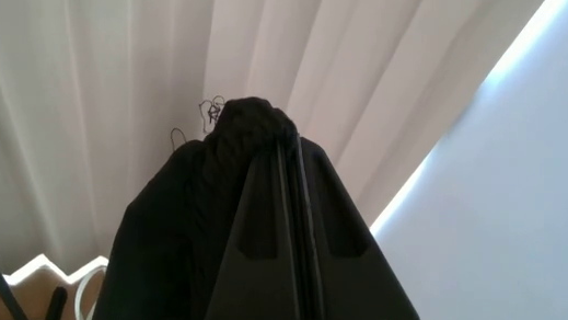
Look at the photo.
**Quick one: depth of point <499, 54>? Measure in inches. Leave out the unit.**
32.1

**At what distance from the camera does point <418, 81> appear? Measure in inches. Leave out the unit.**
33.7

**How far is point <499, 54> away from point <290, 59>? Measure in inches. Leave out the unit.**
18.1

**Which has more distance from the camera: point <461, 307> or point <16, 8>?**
point <461, 307>

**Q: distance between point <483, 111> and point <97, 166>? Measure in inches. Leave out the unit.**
38.8

